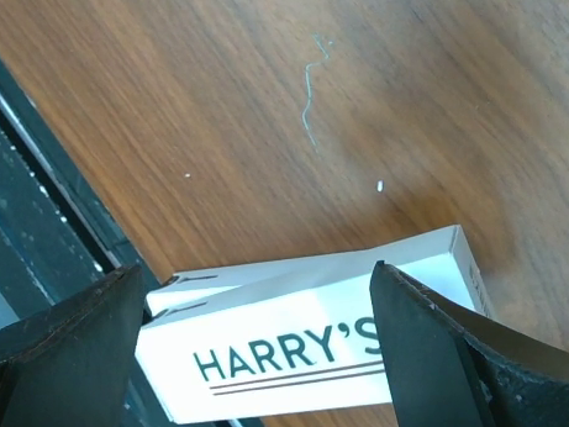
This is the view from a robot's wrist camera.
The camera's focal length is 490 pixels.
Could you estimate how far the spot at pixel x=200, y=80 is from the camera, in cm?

25.9 cm

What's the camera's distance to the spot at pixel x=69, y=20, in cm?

27.8 cm

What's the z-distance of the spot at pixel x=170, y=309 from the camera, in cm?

26.0 cm

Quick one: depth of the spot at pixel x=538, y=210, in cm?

21.7 cm

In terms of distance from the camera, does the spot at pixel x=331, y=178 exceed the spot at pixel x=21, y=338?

Yes

